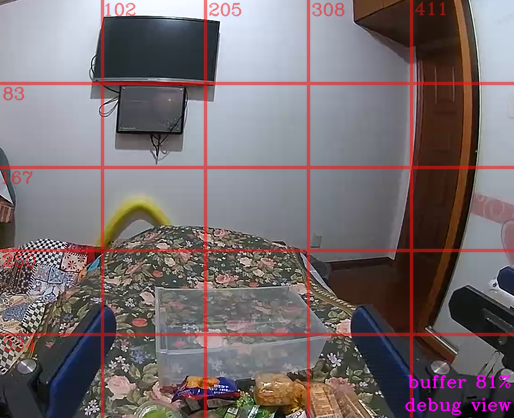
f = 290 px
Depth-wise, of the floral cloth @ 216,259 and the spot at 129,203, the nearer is the floral cloth @ 216,259.
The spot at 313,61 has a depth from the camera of 1.81m.
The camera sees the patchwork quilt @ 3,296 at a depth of 0.63m.
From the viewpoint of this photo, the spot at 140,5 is 1.34m away.
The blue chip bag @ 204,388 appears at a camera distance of 0.27m.
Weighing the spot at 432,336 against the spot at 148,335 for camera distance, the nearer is the spot at 148,335.
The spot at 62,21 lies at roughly 1.19m from the camera.
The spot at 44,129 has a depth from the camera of 1.33m.
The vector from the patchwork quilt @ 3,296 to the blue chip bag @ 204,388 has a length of 0.86m.
